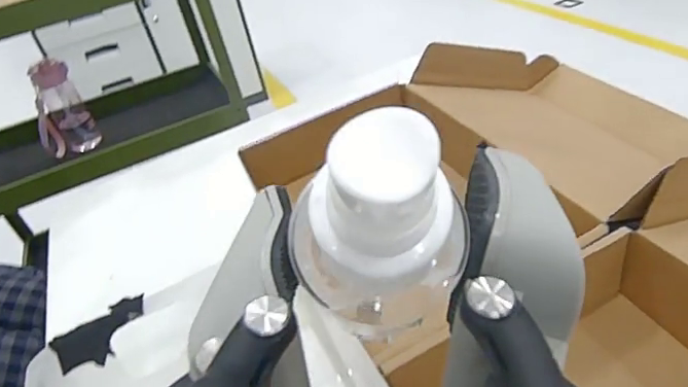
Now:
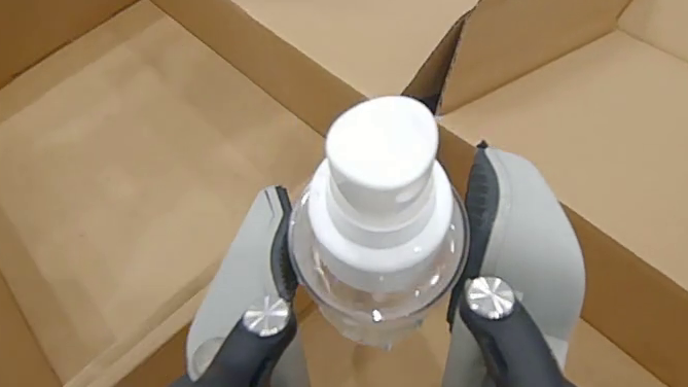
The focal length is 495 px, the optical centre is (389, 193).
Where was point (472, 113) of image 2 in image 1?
[667, 231]
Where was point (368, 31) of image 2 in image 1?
[587, 172]
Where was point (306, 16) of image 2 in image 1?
[545, 157]
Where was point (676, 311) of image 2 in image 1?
out of view
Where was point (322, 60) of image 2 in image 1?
[561, 185]
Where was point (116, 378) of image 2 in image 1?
[437, 345]
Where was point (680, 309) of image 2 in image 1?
out of view
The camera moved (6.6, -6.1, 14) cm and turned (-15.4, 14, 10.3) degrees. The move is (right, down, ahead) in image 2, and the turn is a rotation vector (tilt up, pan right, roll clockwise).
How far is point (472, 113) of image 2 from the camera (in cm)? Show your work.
Same point in image 1: (667, 231)
Lens distortion: too large to triangulate
Depth by eye ≈ 24.2 cm
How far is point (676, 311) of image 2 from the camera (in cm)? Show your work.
Same point in image 1: out of view, so can't triangulate
Depth by eye ≈ 19.0 cm
